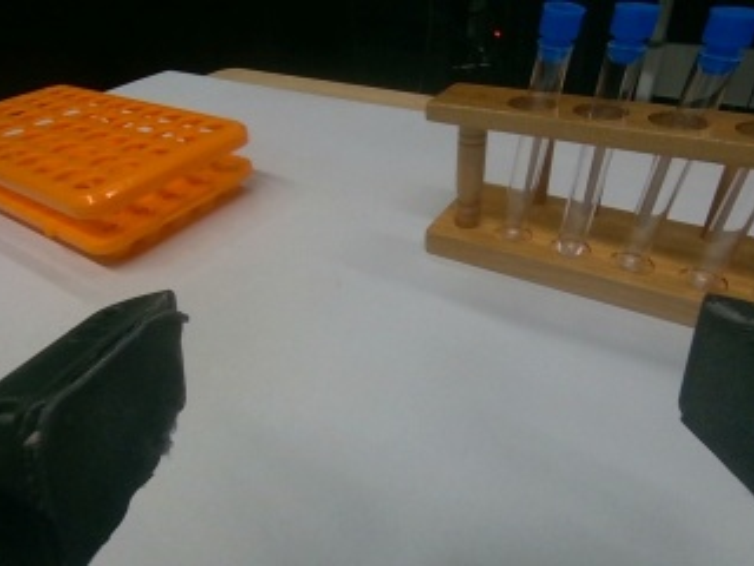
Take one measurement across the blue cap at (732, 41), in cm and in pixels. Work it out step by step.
Actual size ≈ 1.5 cm
Endpoints: (706, 33), (748, 46)
Size in the image = √((748 - 706)² + (46 - 33)²) = 44 px
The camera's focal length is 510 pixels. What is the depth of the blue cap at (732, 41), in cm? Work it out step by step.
Distance from the camera = focal length · actual size / size in the image = 510 · 1.5 / 44 = 17.4 cm
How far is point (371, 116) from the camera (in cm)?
47.2
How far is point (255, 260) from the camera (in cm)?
29.8
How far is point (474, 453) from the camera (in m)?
0.19
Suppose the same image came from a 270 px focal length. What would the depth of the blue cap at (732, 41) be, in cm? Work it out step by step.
Distance from the camera = focal length · actual size / size in the image = 270 · 1.5 / 44 = 9.2 cm
